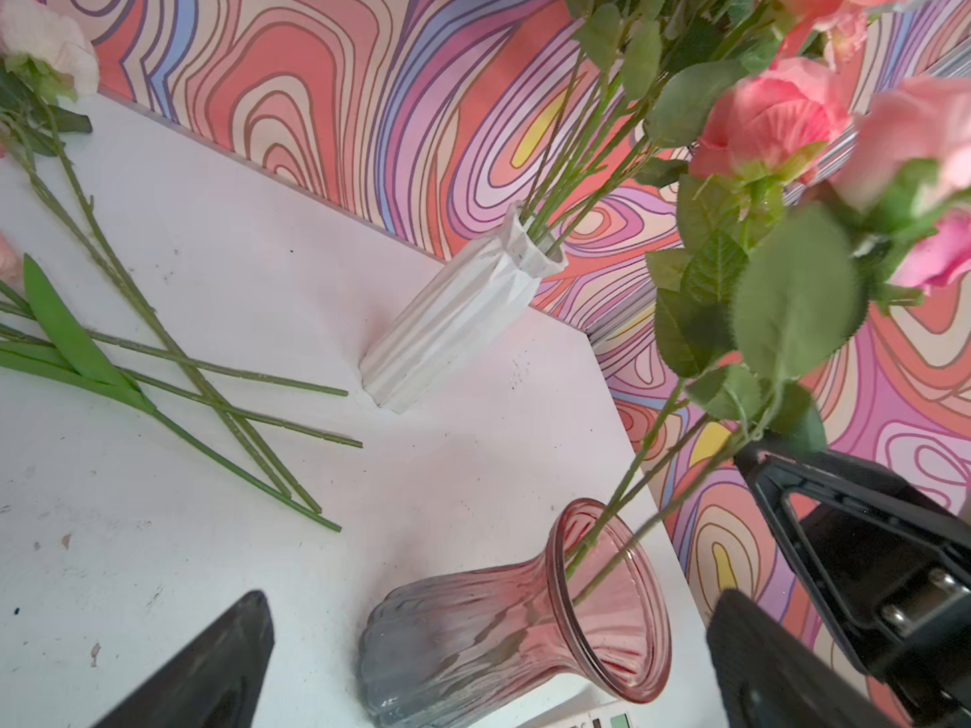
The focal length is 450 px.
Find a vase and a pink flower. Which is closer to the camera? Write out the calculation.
Vase: at (471, 636), depth ≈ 28.7 cm
Pink flower: at (783, 110), depth ≈ 24.2 cm
Compare the depths: 24.2 < 28.7
Closer to the camera: pink flower
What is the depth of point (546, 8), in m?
0.530
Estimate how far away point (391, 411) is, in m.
0.495
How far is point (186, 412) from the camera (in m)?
0.351
